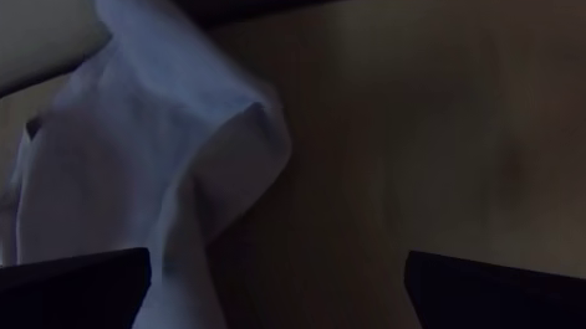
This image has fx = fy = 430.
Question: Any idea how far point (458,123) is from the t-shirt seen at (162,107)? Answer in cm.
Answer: Roughly 10.6cm.

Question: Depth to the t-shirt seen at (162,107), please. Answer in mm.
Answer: Roughly 151mm.

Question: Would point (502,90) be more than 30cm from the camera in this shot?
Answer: No.

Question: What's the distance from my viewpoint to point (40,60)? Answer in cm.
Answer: Roughly 21.4cm.

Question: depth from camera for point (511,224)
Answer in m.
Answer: Roughly 0.129m.

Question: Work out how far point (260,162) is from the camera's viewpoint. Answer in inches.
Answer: Roughly 5.2in.

